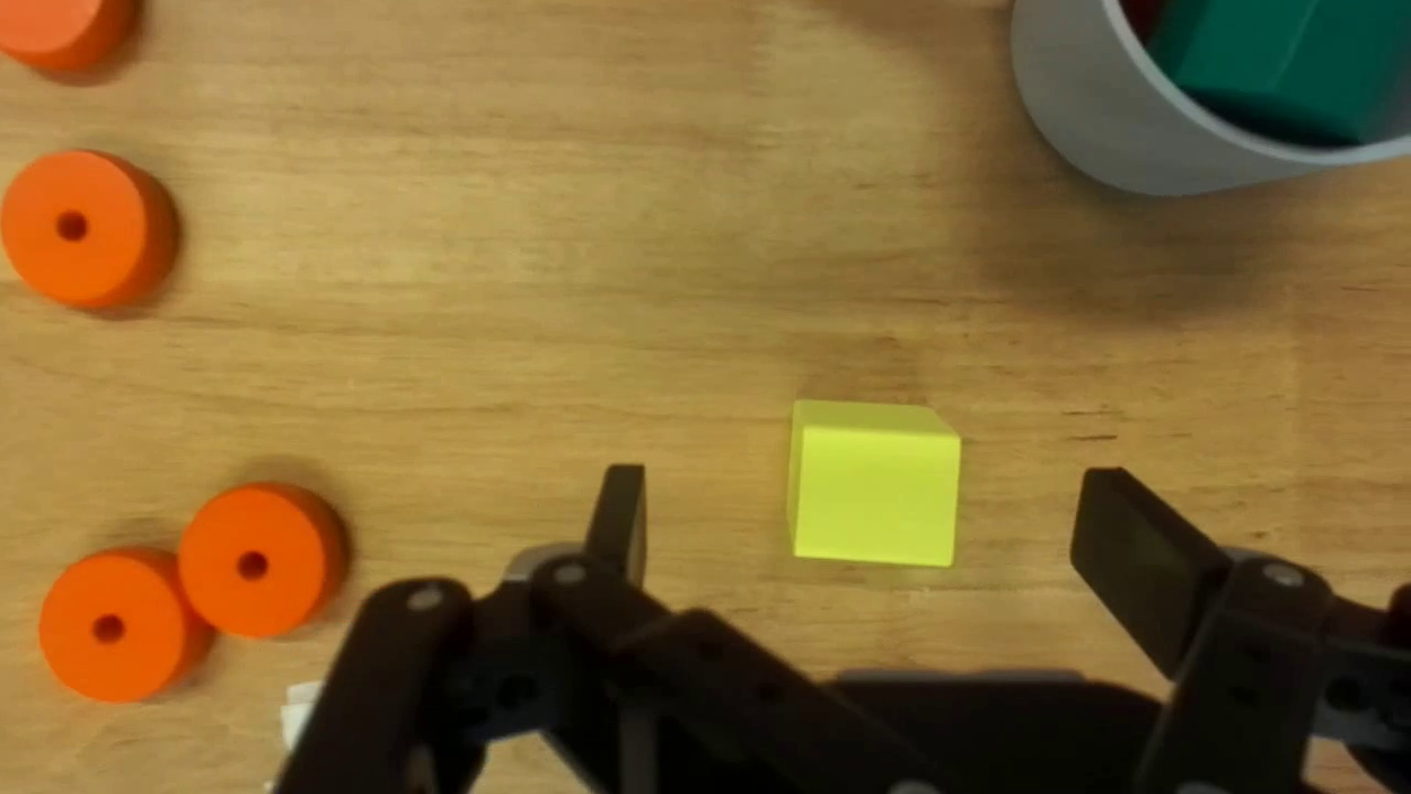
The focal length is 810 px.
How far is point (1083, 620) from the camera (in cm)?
20.3
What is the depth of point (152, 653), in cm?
19.3
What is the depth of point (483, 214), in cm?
20.0
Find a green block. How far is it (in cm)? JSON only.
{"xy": [874, 455], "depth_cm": 17.0}
